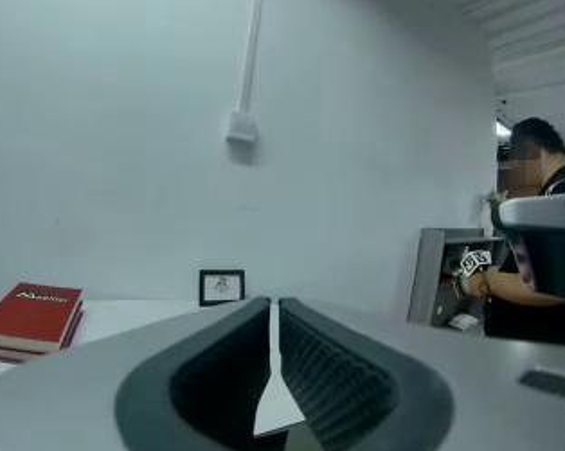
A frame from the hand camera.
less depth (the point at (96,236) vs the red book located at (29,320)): the red book located at (29,320)
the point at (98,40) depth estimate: 595mm
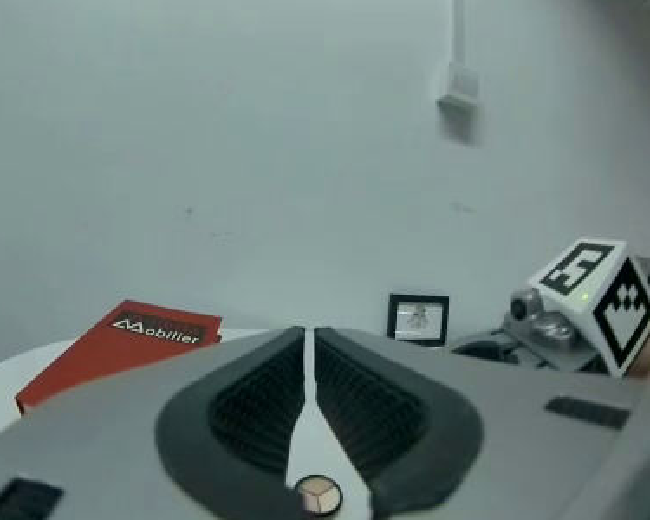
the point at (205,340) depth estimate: 354mm
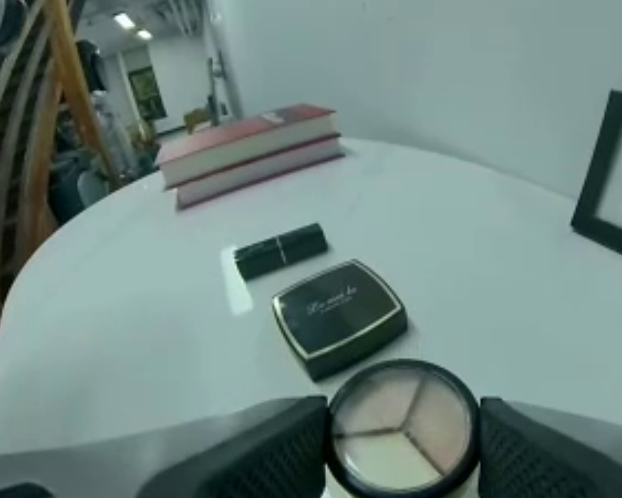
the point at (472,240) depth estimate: 241mm
